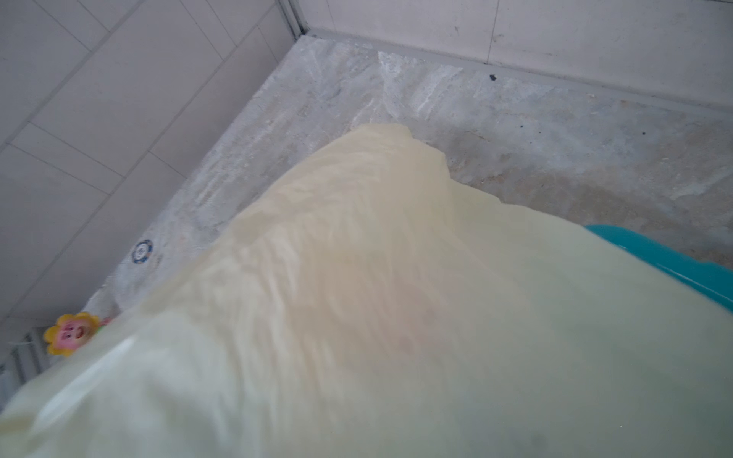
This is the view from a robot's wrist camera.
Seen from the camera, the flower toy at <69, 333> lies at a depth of 35.8 cm.
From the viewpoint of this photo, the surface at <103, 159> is 43.2 cm away.
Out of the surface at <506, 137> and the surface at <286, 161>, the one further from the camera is the surface at <286, 161>.
